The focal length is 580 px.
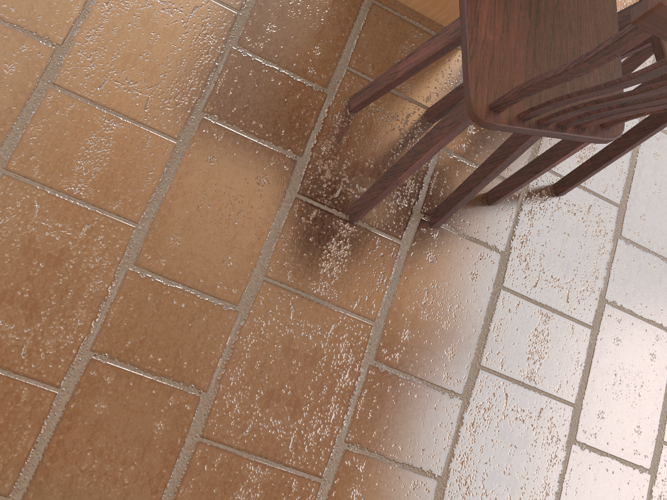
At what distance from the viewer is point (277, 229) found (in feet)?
6.19

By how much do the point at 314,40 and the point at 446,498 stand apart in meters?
1.63

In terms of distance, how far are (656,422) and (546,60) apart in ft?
5.31

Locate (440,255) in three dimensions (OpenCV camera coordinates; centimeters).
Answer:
(38, 2, 204)

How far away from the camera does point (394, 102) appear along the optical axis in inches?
82.6

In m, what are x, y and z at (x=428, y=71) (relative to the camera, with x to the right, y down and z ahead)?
(0.36, -0.67, 2.16)

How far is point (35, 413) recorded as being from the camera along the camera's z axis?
159 cm

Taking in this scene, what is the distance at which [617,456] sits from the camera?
2112 millimetres

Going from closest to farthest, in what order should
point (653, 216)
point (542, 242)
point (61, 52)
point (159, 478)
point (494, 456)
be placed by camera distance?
1. point (159, 478)
2. point (61, 52)
3. point (494, 456)
4. point (542, 242)
5. point (653, 216)

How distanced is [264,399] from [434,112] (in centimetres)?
115

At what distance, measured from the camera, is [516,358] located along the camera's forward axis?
2.06m

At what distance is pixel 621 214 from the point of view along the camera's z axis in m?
2.31

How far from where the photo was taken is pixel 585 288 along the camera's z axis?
7.21 feet

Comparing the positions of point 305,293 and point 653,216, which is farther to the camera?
point 653,216

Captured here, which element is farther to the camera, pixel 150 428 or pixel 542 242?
pixel 542 242

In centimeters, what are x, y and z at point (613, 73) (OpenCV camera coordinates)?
(62, -39, 129)

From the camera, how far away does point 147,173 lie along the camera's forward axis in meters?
1.80

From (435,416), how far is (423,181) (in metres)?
0.81

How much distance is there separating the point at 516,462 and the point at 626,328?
2.28ft

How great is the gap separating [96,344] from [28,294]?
233 mm

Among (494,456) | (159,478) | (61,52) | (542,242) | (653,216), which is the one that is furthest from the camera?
(653,216)

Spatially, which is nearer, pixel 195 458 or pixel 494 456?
pixel 195 458

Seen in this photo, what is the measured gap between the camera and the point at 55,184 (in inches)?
67.4
